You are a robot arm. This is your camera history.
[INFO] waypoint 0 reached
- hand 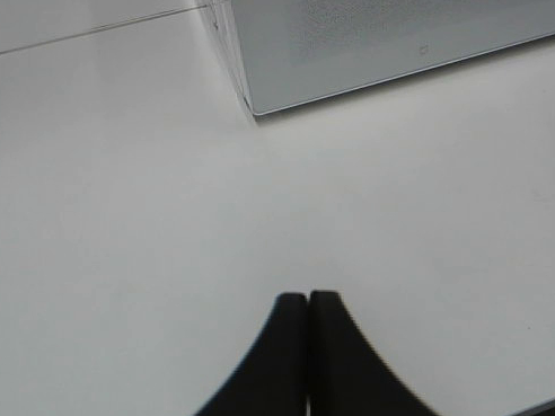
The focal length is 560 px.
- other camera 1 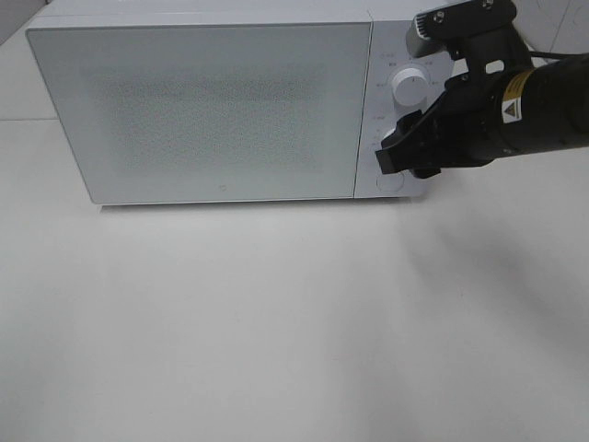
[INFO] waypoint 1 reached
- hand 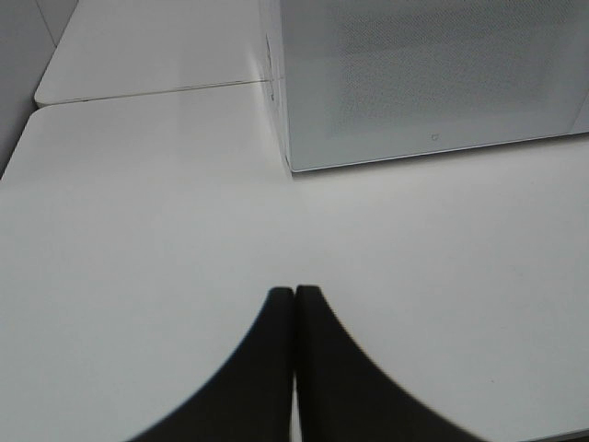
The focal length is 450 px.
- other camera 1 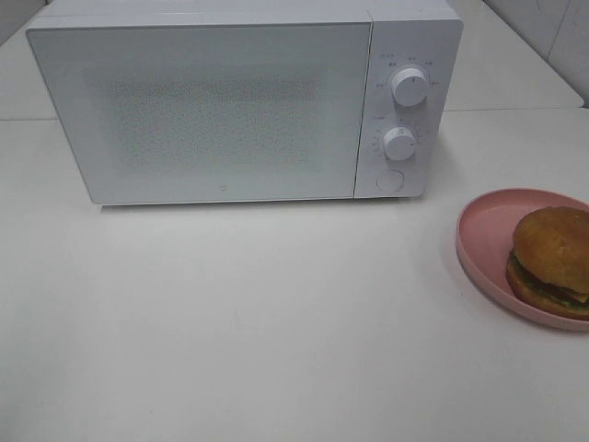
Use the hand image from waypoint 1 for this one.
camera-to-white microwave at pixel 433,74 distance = 0.46 m
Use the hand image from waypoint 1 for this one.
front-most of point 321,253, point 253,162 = Point 321,253
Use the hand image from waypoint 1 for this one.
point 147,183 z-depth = 0.55 m
